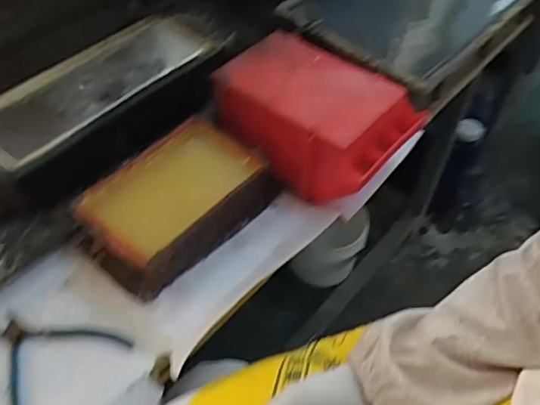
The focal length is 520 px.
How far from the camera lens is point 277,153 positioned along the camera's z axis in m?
0.643

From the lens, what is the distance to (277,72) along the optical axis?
0.621 meters

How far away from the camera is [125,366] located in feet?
1.711

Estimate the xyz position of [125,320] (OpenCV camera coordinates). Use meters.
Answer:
(-0.153, 0.126, 0.553)

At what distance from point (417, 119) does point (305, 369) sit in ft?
1.086

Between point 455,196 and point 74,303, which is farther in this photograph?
point 455,196

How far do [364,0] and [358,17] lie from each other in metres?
0.077

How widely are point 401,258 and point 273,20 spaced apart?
91.9 centimetres

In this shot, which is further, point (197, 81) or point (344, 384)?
point (197, 81)

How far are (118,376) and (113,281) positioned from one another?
116mm

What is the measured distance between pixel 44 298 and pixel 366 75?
464mm

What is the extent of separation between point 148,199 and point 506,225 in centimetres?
135.7

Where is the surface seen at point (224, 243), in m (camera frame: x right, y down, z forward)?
(-0.054, 0.049, 0.615)

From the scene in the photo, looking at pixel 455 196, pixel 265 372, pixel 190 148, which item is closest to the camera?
pixel 265 372

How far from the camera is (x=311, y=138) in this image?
57.4cm

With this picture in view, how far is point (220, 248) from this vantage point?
612 millimetres

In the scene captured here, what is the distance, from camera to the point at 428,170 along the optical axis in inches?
54.58

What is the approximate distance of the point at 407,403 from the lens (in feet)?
1.258

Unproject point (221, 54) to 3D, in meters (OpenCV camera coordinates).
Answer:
(-0.070, -0.214, 0.750)

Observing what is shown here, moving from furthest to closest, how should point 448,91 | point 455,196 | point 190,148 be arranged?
point 455,196 > point 448,91 > point 190,148

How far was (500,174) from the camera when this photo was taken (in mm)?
1731

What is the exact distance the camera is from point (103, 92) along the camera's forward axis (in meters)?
0.670

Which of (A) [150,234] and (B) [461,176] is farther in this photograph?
(B) [461,176]
